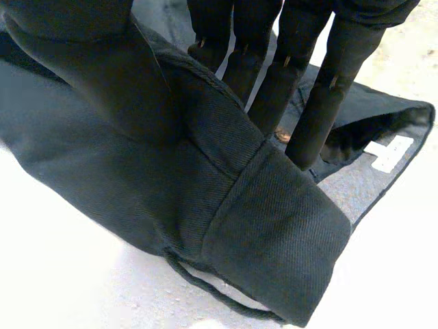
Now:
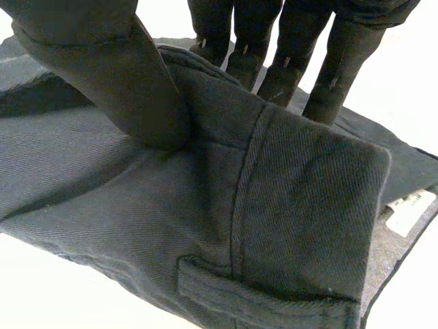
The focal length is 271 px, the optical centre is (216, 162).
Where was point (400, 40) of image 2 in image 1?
out of view
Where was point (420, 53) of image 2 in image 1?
out of view
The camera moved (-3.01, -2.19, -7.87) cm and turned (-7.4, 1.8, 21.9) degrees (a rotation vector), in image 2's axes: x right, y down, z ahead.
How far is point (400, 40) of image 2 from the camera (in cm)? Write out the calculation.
Match in image 1: out of view, so can't triangulate
Estimated depth ≈ 55.4 cm
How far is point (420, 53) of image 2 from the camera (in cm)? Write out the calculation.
Match in image 1: out of view, so can't triangulate
Estimated depth ≈ 54.1 cm
